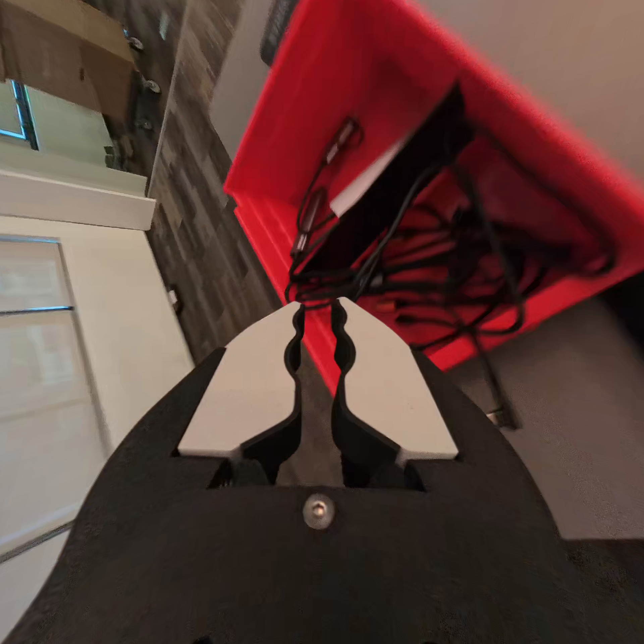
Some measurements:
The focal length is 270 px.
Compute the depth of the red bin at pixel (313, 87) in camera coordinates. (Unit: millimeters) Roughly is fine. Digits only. 262
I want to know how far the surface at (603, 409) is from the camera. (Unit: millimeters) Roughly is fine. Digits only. 197
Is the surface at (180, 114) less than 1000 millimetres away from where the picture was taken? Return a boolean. false
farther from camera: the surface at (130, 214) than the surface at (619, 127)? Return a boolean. true
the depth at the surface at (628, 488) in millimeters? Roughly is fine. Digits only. 193
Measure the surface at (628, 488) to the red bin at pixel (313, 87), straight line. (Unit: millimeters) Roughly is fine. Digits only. 419
